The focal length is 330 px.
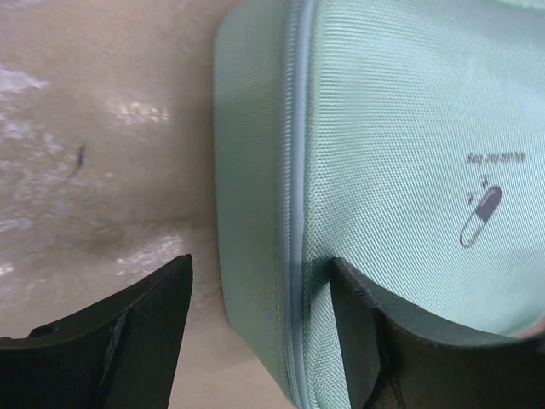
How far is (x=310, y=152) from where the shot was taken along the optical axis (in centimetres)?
11.7

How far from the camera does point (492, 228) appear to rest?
0.18 m

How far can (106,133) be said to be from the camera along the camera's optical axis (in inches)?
6.53

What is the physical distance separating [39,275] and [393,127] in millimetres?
181

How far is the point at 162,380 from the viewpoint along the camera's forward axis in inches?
4.20

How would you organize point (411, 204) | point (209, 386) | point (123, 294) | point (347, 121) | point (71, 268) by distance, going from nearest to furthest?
1. point (123, 294)
2. point (347, 121)
3. point (411, 204)
4. point (71, 268)
5. point (209, 386)

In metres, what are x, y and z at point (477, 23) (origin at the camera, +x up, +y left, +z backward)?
(0.083, -0.090, -0.149)

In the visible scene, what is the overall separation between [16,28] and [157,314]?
0.14 m

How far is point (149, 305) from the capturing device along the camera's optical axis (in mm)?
96

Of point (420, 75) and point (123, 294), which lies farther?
point (420, 75)

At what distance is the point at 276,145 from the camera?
12.1 centimetres

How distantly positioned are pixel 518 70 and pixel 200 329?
0.23 m

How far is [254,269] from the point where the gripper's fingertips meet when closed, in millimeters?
7

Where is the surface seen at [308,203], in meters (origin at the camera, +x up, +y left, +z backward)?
(0.001, -0.011, -0.121)

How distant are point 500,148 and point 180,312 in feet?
0.57

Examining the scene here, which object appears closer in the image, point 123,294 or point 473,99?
point 123,294

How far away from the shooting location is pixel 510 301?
216mm

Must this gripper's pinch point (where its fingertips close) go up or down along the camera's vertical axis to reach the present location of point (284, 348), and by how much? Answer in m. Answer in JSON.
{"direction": "down", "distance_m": 0.034}

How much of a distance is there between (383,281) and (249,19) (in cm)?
12.7

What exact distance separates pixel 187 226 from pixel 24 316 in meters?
0.09

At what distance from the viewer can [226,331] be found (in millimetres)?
226

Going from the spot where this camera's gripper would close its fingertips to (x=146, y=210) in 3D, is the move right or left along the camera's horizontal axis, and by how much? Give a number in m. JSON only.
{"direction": "left", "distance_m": 0.064}

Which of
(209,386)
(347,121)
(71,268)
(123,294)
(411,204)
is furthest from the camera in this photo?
(209,386)

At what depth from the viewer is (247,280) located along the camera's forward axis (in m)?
0.16

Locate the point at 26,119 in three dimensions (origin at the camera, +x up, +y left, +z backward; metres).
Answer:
(0.040, 0.114, -0.149)

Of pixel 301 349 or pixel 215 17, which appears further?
pixel 215 17

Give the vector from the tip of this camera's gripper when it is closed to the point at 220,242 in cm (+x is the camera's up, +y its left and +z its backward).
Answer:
(0.4, 2.4, -4.1)
